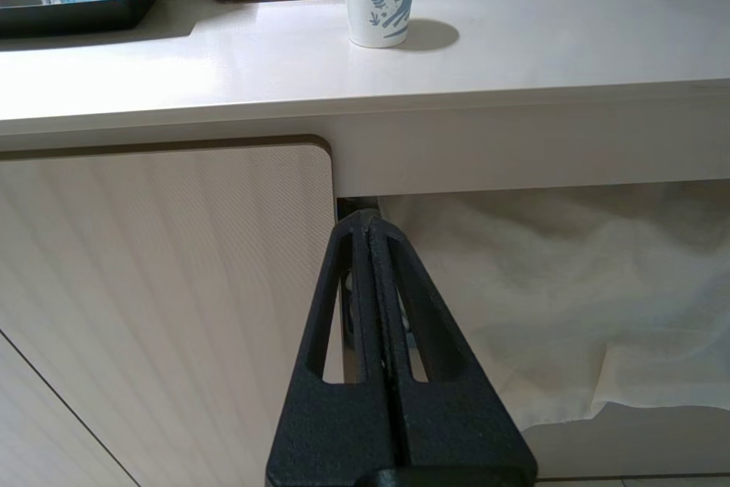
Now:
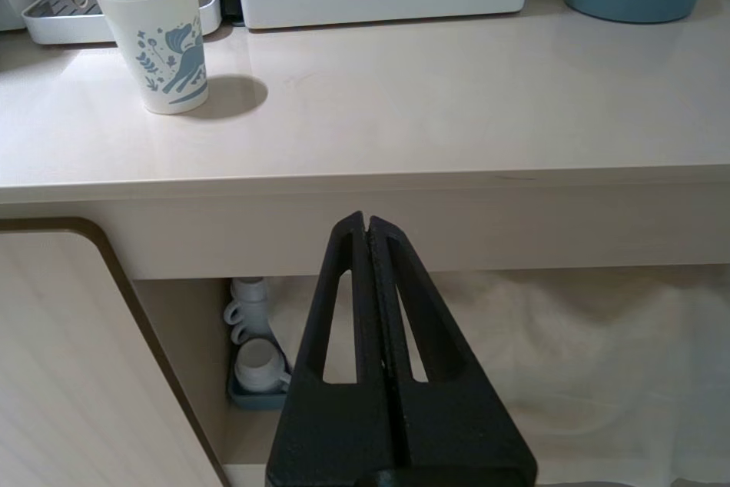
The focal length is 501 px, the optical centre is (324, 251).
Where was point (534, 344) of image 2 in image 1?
[640, 276]
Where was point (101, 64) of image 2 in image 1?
[287, 13]
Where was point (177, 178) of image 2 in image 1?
[420, 92]
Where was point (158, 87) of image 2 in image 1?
[380, 21]
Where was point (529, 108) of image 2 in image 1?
[695, 37]
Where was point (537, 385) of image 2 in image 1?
[638, 316]
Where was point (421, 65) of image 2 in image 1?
[581, 9]
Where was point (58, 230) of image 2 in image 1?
[302, 144]
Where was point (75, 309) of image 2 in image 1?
[287, 224]
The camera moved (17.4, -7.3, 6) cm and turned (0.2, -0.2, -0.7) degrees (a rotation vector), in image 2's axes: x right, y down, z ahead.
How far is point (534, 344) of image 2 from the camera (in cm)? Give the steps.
In image 1: (640, 276)
Lens distortion: small
Without the rotation = (640, 276) rotated by (-0.2, 0.2, 0.7) degrees = (642, 282)
Parallax in x = 642 - 534 = 108 px
Pixels from centre = 642 - 324 = 318 px
Depth = (focal length * move right - pixels from centre * move ahead) / parallax = (501 * 17.4 - 318 * 6) / 108 = (8717.4 - 1908) / 108 = 6809.4 / 108 = 63.0 cm
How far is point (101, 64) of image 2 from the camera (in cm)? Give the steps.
In image 1: (287, 13)
Lens distortion: small
Without the rotation = (287, 13) rotated by (-0.2, 0.2, 0.7) degrees = (292, 15)
Parallax in x = 292 - 101 = 191 px
Pixels from centre = 292 - 324 = -32 px
Depth = (focal length * move right - pixels from centre * move ahead) / parallax = (501 * 17.4 - (-32) * 6) / 191 = (8717.4 - (-192)) / 191 = 8909.4 / 191 = 46.6 cm
